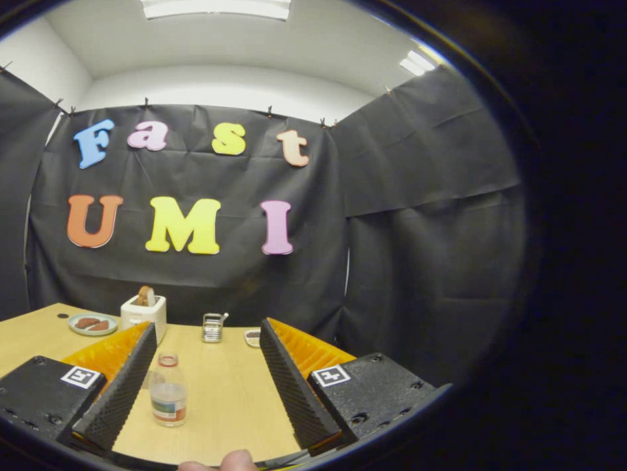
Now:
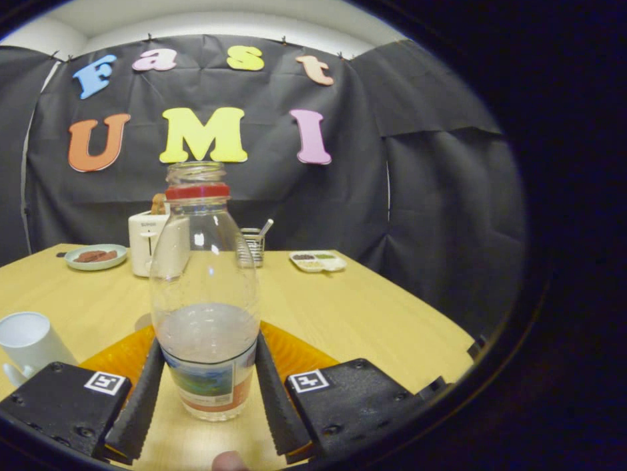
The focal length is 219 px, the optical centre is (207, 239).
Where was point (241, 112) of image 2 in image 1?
[217, 204]
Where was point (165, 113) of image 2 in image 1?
[152, 201]
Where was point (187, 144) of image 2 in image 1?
[169, 235]
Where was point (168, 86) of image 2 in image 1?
[157, 170]
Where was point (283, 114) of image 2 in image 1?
[255, 206]
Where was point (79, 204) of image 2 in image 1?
[76, 273]
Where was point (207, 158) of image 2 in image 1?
[185, 249]
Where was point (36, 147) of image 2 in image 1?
[38, 210]
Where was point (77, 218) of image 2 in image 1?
[73, 286]
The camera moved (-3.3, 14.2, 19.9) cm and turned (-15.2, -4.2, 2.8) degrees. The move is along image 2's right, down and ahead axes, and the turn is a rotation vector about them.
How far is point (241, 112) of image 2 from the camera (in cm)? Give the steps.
Match in image 1: (217, 204)
Lens distortion: too large to triangulate
Depth ≈ 75.7 cm
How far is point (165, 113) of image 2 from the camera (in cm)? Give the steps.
Match in image 1: (152, 201)
Lens distortion: too large to triangulate
Depth ≈ 77.4 cm
